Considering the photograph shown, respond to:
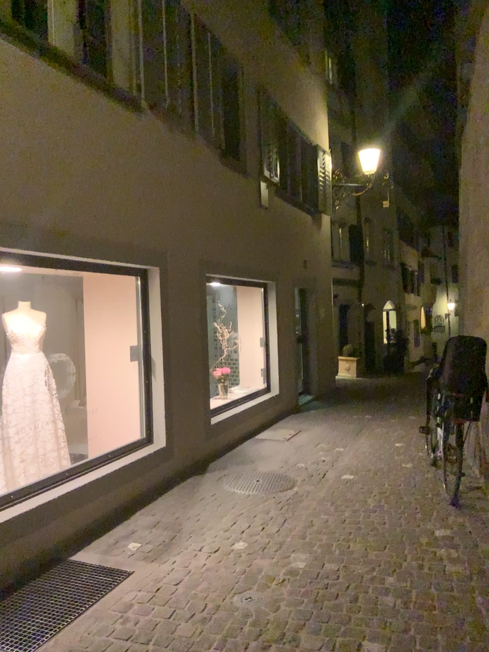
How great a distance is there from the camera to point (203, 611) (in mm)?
2910

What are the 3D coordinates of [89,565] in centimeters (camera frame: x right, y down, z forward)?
(-98, 157, 346)

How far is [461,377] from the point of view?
414cm

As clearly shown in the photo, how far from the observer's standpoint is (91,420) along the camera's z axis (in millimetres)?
4574

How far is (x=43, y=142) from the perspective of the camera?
146 inches

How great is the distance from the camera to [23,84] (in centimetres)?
353

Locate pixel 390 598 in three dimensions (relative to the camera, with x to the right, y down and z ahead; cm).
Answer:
(78, 150, 291)

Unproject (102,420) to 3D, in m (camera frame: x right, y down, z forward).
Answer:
(-1.21, 0.87, 4.65)

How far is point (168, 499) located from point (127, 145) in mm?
3052

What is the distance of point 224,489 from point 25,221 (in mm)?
2819

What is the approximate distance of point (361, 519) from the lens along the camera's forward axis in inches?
157

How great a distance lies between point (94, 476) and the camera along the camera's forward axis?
165 inches

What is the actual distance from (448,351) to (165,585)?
103 inches

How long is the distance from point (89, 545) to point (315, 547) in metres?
1.56

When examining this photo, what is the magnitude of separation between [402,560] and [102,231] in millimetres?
3177

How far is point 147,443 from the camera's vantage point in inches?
195

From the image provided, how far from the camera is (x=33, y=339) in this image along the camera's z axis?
15.4 ft

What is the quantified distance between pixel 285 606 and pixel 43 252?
268 centimetres
